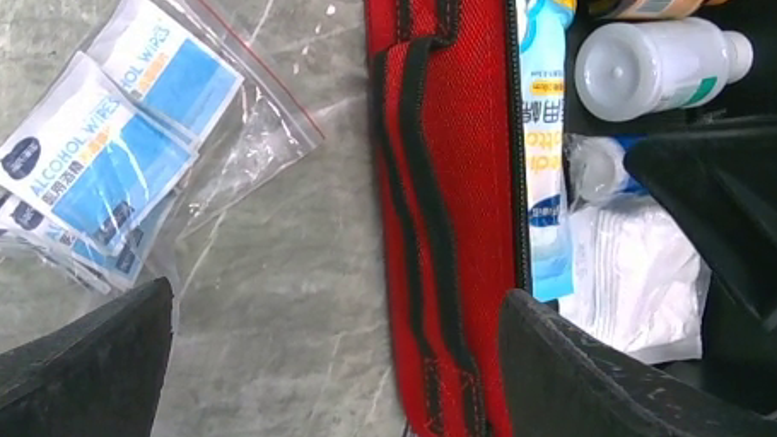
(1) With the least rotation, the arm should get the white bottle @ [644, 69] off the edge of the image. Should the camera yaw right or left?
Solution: Left
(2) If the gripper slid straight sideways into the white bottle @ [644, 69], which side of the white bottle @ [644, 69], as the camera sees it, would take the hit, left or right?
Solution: Left
